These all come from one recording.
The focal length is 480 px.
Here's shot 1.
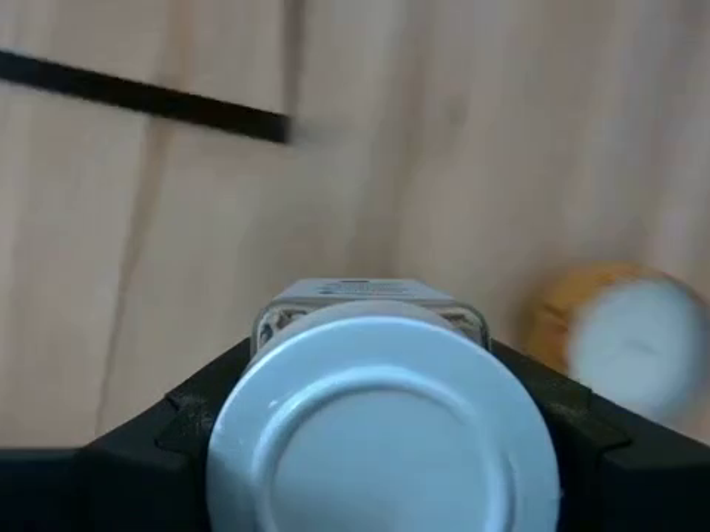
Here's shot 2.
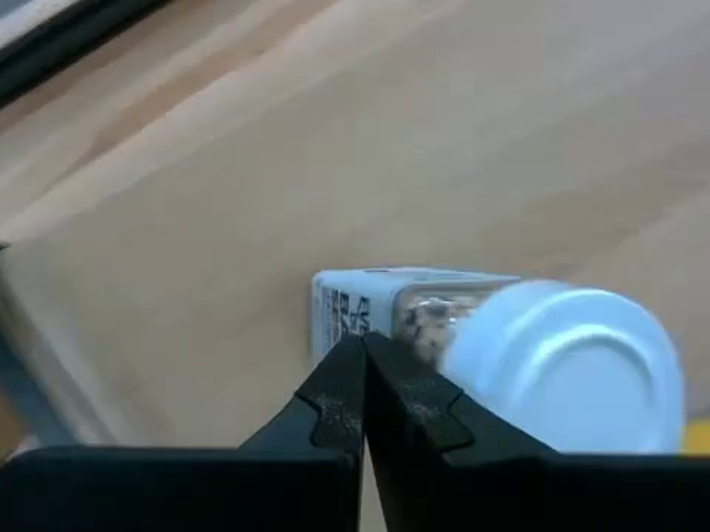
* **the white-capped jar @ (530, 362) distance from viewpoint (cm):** 8.3
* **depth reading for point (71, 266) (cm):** 15.3
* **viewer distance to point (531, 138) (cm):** 19.9
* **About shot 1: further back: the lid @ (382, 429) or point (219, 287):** point (219, 287)
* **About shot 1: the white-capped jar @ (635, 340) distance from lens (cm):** 17.4
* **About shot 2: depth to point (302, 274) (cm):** 17.6
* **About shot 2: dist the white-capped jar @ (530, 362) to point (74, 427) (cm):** 12.2
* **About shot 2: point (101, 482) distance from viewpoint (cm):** 3.4
